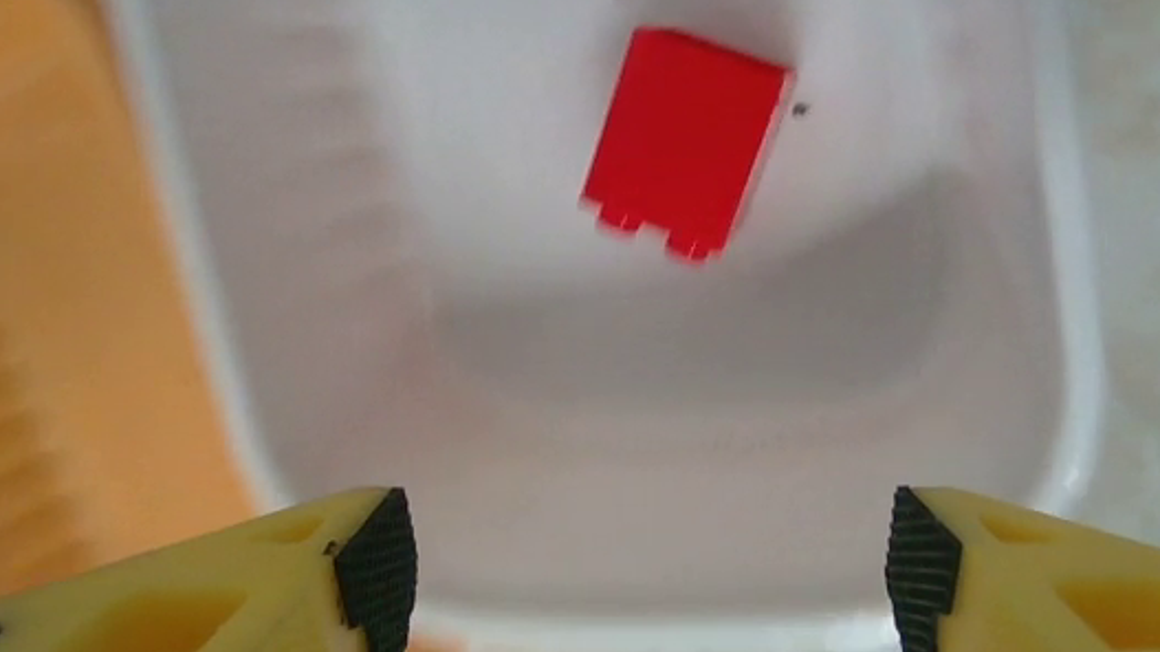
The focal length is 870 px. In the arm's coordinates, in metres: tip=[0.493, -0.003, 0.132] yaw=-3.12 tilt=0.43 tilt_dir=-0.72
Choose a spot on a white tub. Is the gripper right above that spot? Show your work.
White tub: pixel (1055, 172)
Where the gripper would land: (810, 276)
Offset right in the image ~ 0.044 m
Offset up in the image ~ 0.033 m
Image right, in the arm's axes = (cos(yaw), sin(yaw)) = (cos(-3.12), sin(-3.12)) = (-1.000, -0.022)
Image up, in the arm's axes = (-sin(yaw), cos(yaw)) = (0.022, -1.000)
Move = offset right * image right + offset up * image up = 0.044 * (-1.000, -0.022) + 0.033 * (0.022, -1.000) = (-0.043, -0.034) m
New position = tip + move = (0.493, -0.003) + (-0.043, -0.034) = (0.450, -0.037) m
Distance to move = sqrt((-0.043)**2 + (-0.034)**2) = 0.055 m
Lined up (within 0.02 m)? 0.055 >= 0.02, so no
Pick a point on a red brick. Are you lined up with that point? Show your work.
Red brick: pixel (685, 142)
Where the gripper would land: (810, 276)
Offset right in the image ~ -0.021 m
Offset up in the image ~ 0.034 m
Image right, in the arm's axes = (cos(yaw), sin(yaw)) = (cos(-3.12), sin(-3.12)) = (-1.000, -0.022)
Image up, in the arm's axes = (-sin(yaw), cos(yaw)) = (0.022, -1.000)
Move = offset right * image right + offset up * image up = -0.021 * (-1.000, -0.022) + 0.034 * (0.022, -1.000) = (0.022, -0.034) m
New position = tip + move = (0.493, -0.003) + (0.022, -0.034) = (0.515, -0.037) m
Distance to move = sqrt(0.022**2 + (-0.034)**2) = 0.040 m
Lined up (within 0.02 m)? 0.040 >= 0.02, so no
